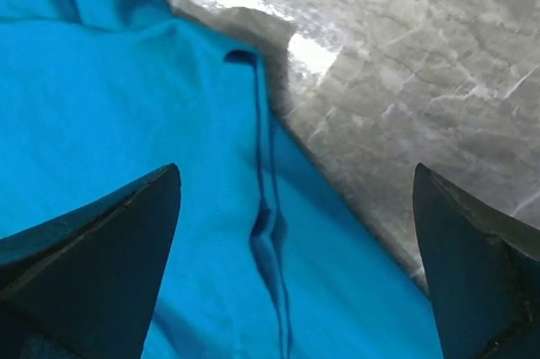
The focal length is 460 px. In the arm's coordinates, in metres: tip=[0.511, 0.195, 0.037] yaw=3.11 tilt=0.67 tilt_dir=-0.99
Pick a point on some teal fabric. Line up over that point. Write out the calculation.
Teal fabric: pixel (72, 87)
Going straight down, the gripper lands at: (318, 155)
Gap right in the picture: about -0.111 m
Gap up in the picture: about 0.017 m
Picture right, in the arm's axes = (cos(yaw), sin(yaw)) = (cos(3.11), sin(3.11)) = (-1.000, 0.032)
Picture up, in the arm's axes = (-sin(yaw), cos(yaw)) = (-0.032, -1.000)
Move = gap right * picture right + gap up * picture up = -0.111 * (-1.000, 0.032) + 0.017 * (-0.032, -1.000) = (0.110, -0.021) m
New position = tip + move = (0.511, 0.195) + (0.110, -0.021) = (0.621, 0.174) m
Length of the move = sqrt(0.110^2 + (-0.021)^2) = 0.112 m
Lined up to begin with (within 0.02 m)? 0.112 >= 0.02, so no
